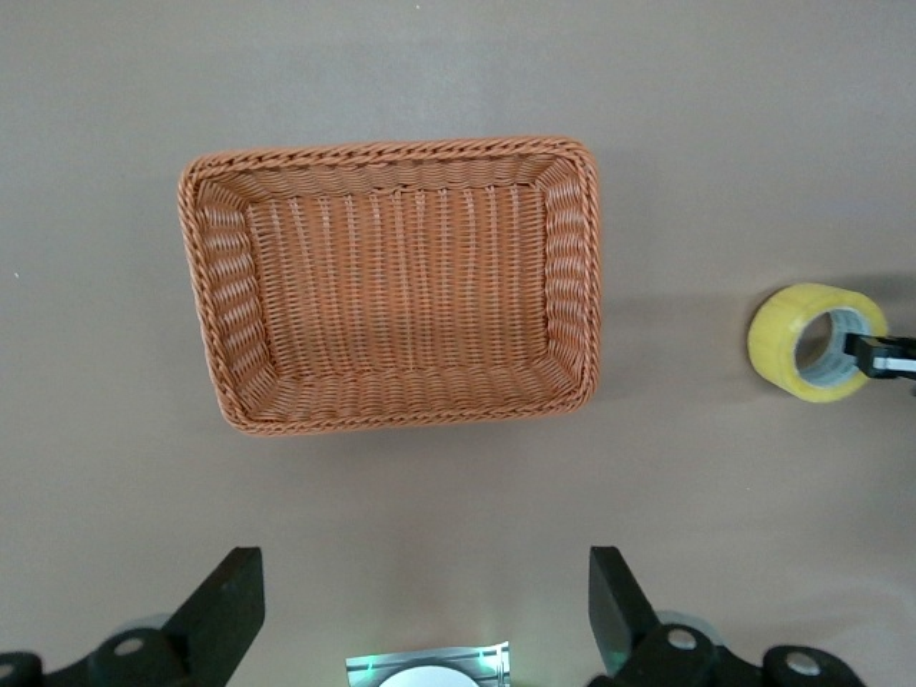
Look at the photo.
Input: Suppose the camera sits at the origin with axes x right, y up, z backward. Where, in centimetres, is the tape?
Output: [37.4, 0.7, -58.2]
